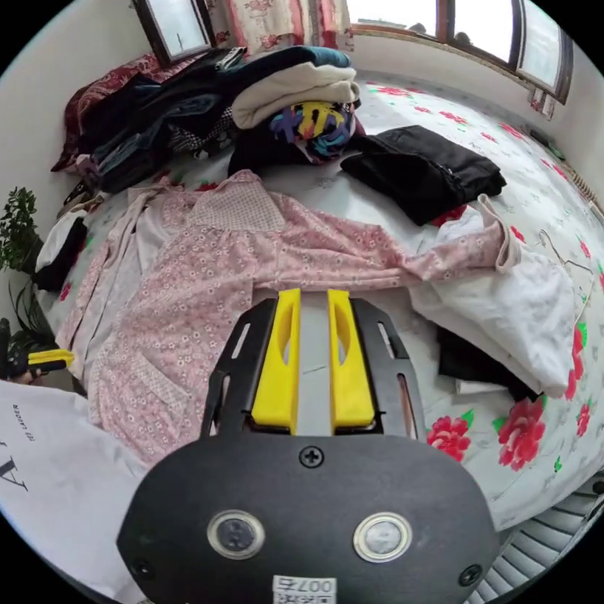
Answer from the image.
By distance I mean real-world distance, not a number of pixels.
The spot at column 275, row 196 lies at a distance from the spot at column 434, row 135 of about 16.7 inches.
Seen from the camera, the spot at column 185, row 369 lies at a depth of 9.2 inches.
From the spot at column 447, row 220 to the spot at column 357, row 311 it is 12.2 inches.
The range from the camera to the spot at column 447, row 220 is 10.7 inches.
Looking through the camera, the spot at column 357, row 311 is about 3.7 inches away.
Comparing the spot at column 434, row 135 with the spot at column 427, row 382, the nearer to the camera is the spot at column 427, row 382.
